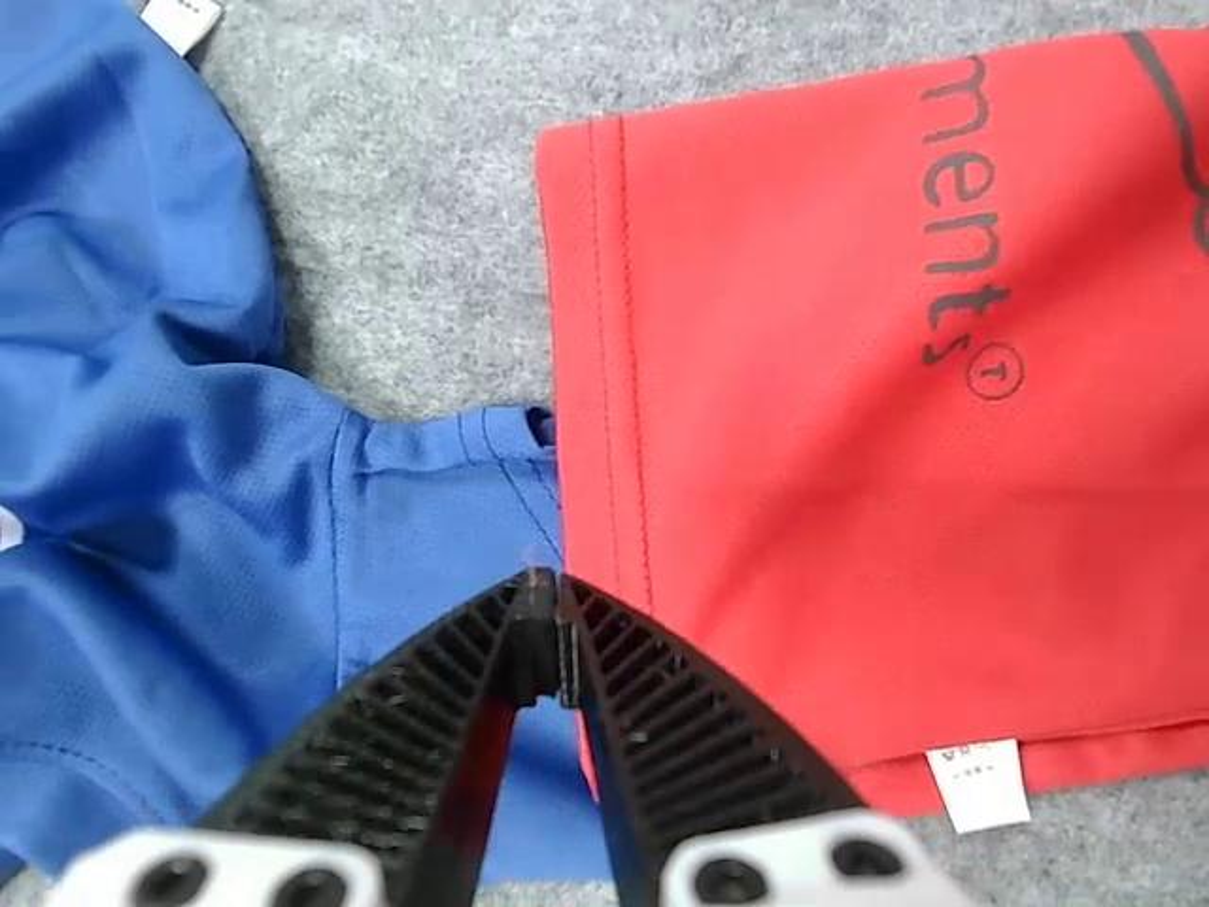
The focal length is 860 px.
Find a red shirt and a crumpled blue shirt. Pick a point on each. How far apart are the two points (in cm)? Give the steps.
Red shirt: at (851, 380), depth ≈ 16.6 cm
Crumpled blue shirt: at (152, 473), depth ≈ 18.3 cm
Difference across the image ≈ 14.4 cm
Depth difference = 18.3 - 16.6 = 1.7 cm
Total distance = √(difference across the image² + depth difference²) = √(14.4² + 1.7²) = 14.5 cm
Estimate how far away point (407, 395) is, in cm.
19.8
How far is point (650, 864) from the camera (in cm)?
7.7
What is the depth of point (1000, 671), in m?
0.168
